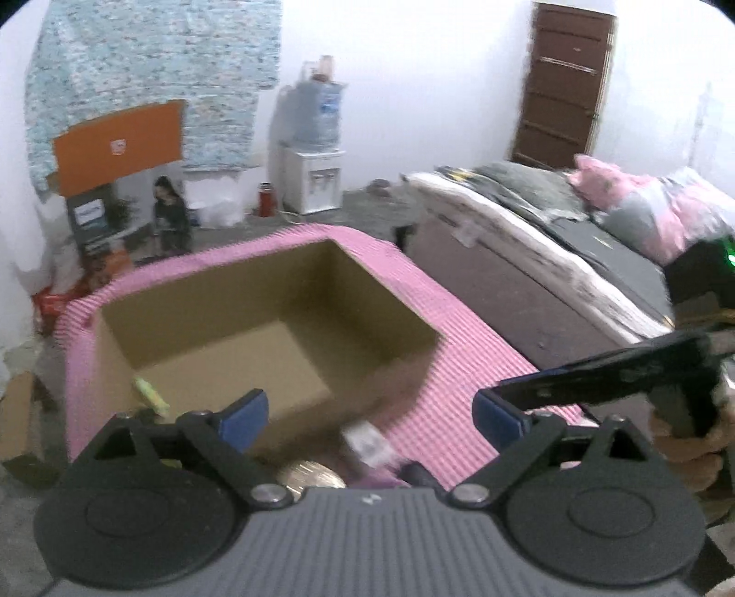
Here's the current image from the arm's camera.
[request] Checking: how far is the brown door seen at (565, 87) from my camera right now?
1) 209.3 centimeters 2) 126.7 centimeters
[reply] 1
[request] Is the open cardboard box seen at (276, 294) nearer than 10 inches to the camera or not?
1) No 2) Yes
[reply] 1
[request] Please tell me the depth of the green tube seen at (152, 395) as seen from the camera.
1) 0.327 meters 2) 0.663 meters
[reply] 1
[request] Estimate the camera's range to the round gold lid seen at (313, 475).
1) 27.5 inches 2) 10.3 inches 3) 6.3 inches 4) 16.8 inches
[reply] 2
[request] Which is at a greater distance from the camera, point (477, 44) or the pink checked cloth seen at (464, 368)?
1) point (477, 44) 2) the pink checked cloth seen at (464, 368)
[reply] 1
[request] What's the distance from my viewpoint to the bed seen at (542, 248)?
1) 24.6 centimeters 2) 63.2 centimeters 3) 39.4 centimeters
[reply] 2
